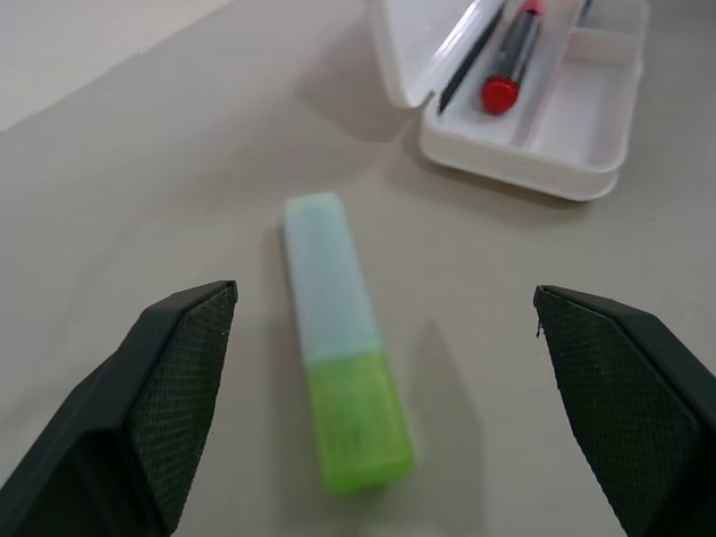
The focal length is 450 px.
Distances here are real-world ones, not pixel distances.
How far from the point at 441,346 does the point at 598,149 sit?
0.126m

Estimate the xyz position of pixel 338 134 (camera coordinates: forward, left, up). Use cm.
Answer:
(22.1, 1.0, 6.6)

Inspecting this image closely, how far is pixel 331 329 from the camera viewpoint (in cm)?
14.4

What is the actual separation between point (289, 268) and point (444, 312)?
0.190 ft

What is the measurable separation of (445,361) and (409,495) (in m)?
0.041

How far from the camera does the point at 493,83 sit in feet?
0.722

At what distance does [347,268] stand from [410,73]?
87 mm

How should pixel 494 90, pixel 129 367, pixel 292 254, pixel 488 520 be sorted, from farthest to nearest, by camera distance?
1. pixel 494 90
2. pixel 292 254
3. pixel 488 520
4. pixel 129 367

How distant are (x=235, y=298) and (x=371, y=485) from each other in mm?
60

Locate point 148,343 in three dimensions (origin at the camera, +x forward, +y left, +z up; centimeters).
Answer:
(6.6, 3.1, -1.1)

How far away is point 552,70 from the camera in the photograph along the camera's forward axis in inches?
9.61

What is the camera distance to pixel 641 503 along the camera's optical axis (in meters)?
0.065

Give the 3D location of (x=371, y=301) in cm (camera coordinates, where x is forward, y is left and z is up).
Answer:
(15.1, -0.4, -1.1)

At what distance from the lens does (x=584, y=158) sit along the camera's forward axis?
0.194 m

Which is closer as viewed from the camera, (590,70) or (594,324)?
(594,324)

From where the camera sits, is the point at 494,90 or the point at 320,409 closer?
the point at 320,409

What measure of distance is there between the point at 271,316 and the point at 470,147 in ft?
0.351

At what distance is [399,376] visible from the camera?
135 millimetres

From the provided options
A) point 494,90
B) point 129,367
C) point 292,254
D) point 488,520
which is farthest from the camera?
point 494,90

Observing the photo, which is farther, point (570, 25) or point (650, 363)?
point (570, 25)

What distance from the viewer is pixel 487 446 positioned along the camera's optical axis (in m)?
0.121

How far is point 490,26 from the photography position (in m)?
0.263

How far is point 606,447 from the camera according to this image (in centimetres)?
7.3
